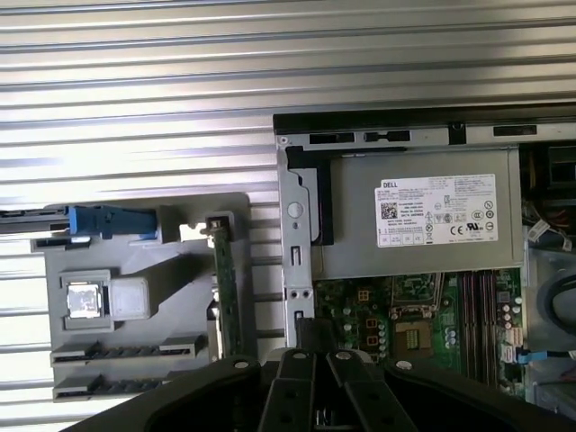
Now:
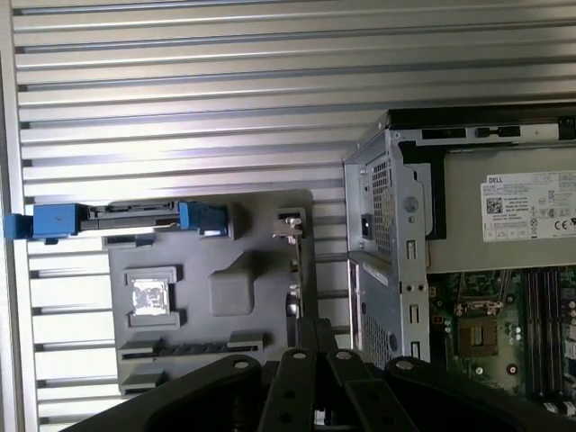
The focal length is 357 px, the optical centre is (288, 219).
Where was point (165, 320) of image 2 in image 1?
[99, 323]
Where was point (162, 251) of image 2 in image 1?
[97, 254]
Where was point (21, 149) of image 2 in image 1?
out of view
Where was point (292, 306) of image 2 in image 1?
[213, 309]
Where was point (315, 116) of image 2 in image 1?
[251, 119]
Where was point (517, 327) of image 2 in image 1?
[453, 330]
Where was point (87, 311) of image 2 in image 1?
[25, 314]
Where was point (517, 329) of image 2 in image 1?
[453, 333]
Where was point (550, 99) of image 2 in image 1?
[487, 102]
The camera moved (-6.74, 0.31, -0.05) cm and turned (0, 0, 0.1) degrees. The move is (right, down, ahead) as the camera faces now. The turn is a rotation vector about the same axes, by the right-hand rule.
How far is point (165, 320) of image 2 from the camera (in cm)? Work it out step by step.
In image 1: (99, 323)
Lens distortion: small
Without the rotation = (99, 323) rotated by (0, 0, -0.1) degrees = (99, 323)
Parallax in x = 99 − 165 = -66 px
Pixels from centre = 99 − 288 = -189 px
Depth = (focal length × move right − pixels from centre × move ahead) ÷ parallax = (357 × (-6.74) − (-189) × (-0.05)) ÷ (-66) = (-2406.18 − 9.45) ÷ (-66) = -2415.63 ÷ (-66) = 36.6 cm
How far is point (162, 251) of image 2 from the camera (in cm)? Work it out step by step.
In image 1: (97, 254)
Lens distortion: small
Without the rotation = (97, 254) rotated by (0, 0, -0.1) degrees = (97, 254)
Parallax in x = 97 − 162 = -65 px
Pixels from centre = 97 − 288 = -191 px
Depth = (focal length × move right − pixels from centre × move ahead) ÷ parallax = (357 × (-6.74) − (-191) × (-0.05)) ÷ (-65) = (-2406.18 − 9.55) ÷ (-65) = -2415.73 ÷ (-65) = 37.2 cm
